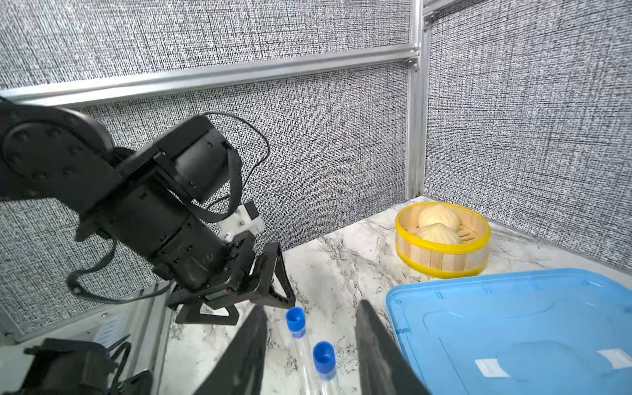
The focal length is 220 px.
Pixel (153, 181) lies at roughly 20.1 cm from the camera.
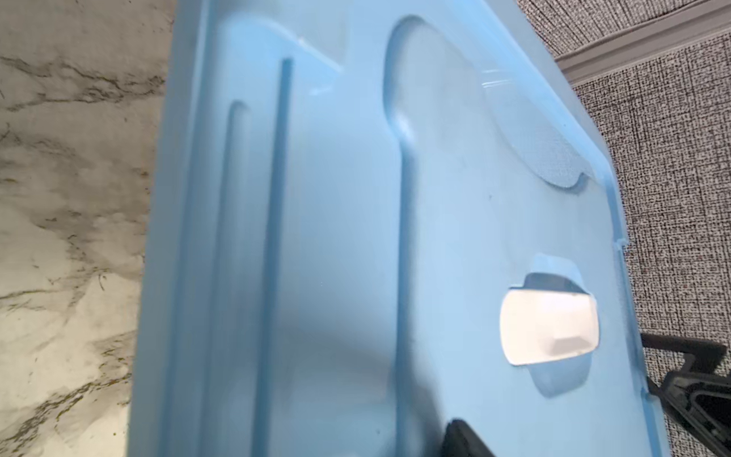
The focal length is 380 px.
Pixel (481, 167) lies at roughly 14.1 cm from the camera.
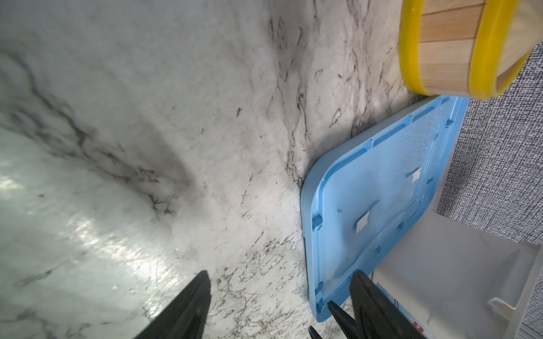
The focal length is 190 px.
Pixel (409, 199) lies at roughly 33.6 cm from the camera.
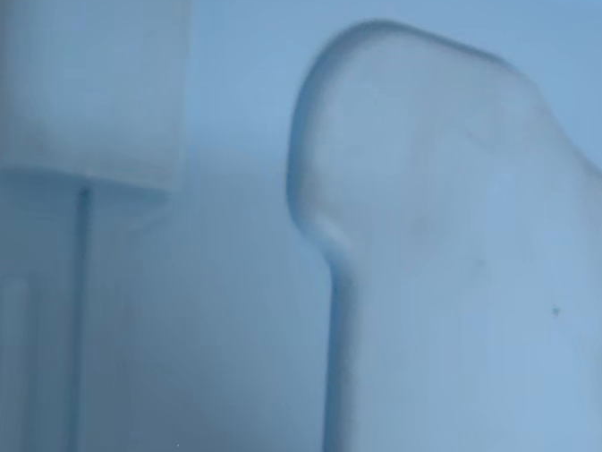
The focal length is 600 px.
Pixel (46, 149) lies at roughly 7.2 cm from the camera.
